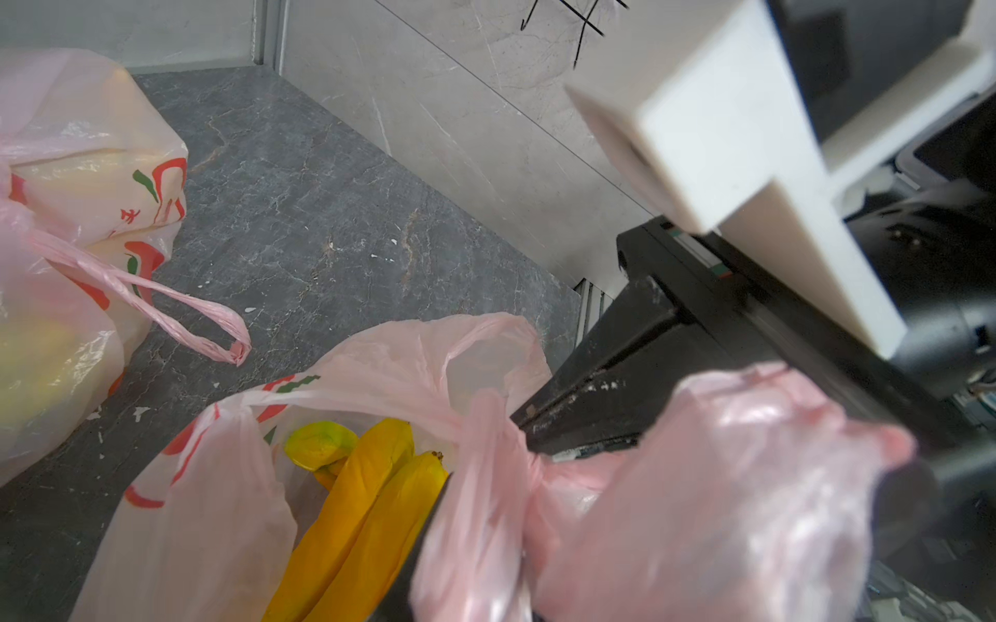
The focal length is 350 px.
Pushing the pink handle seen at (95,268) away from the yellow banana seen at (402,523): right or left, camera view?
Left.

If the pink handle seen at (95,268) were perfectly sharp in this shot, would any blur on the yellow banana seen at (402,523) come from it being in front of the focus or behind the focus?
In front of the focus.

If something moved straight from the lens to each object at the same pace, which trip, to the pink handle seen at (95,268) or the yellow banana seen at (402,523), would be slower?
The pink handle.

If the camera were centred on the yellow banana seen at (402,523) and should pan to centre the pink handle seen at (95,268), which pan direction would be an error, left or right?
Right.

